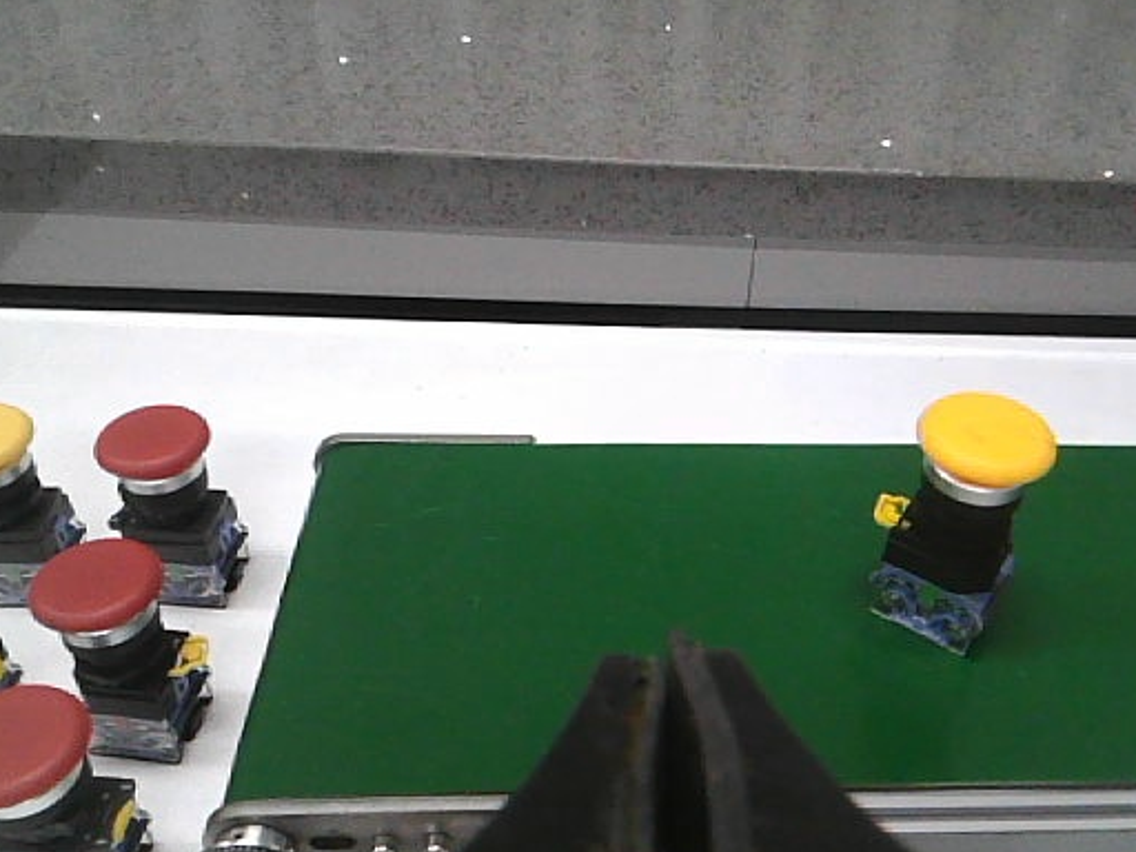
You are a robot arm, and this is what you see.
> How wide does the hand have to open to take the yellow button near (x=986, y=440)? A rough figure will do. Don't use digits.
Four centimetres
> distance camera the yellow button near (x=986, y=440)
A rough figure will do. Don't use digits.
Thirty centimetres
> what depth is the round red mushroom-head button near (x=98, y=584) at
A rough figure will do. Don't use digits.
Thirty-four centimetres
